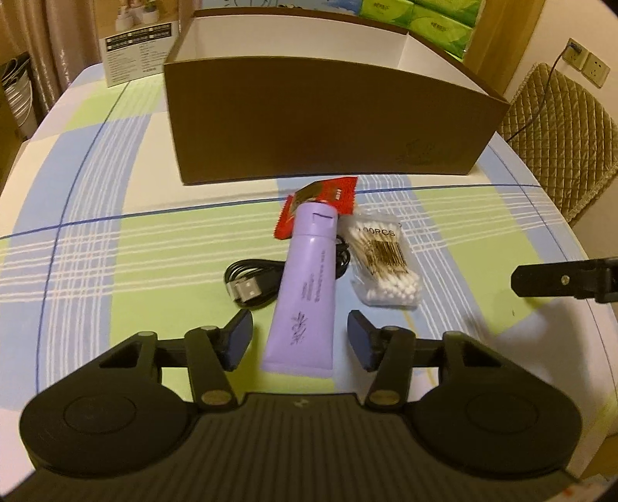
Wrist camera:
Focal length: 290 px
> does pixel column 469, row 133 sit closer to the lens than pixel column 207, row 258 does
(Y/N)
N
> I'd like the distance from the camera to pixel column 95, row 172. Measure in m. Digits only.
0.246
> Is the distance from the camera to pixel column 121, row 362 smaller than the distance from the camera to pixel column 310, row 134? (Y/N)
Y
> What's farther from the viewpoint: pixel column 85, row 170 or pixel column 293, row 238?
pixel column 85, row 170
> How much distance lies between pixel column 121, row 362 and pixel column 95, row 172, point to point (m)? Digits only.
0.263
